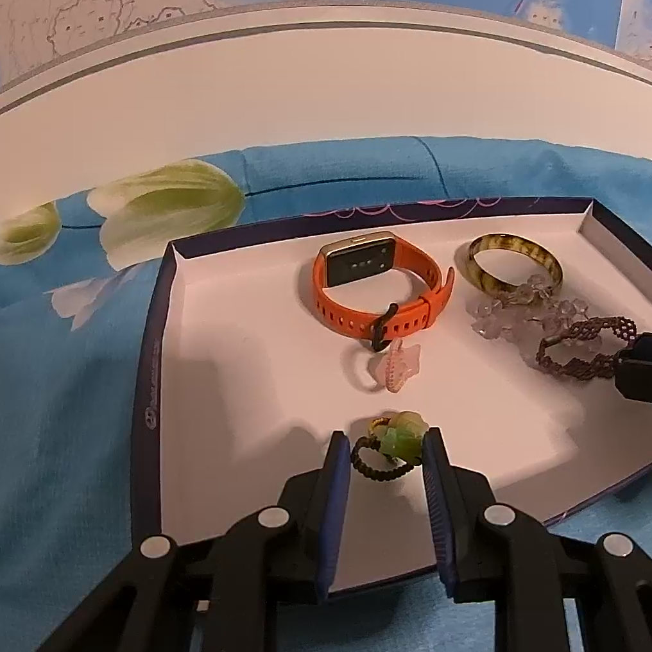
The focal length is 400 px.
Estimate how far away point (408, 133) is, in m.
0.283
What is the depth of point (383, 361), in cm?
17.2
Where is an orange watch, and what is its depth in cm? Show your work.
Position in the image: (342, 262)
Opposite edges: (316, 257), (435, 320)
Apparent size = √((435 - 316)² + (320 - 257)²) = 135 px
Physical size ≈ 6.7 cm
Distance from the camera = focal length · physical size / apparent size = 400 · 6.7 / 135 = 19.9 cm
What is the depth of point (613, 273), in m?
0.243
